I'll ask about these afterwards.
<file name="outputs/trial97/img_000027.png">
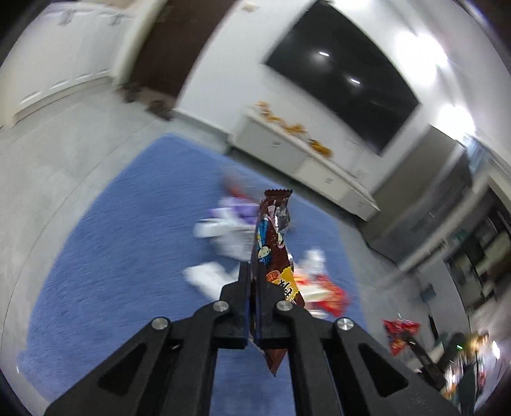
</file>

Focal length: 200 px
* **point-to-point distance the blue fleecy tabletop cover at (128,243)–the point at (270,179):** 61.3 inches
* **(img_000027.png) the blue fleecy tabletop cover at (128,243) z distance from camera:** 8.9 inches
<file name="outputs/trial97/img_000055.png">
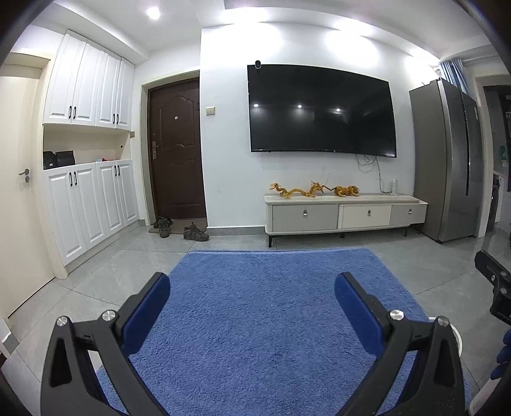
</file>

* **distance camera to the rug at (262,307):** 14.3 inches
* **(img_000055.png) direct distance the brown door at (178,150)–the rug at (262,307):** 99.1 inches
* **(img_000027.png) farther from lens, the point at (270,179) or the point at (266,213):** the point at (270,179)
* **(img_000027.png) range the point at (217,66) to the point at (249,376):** 73.4 inches
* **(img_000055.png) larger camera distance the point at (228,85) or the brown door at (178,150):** the brown door at (178,150)
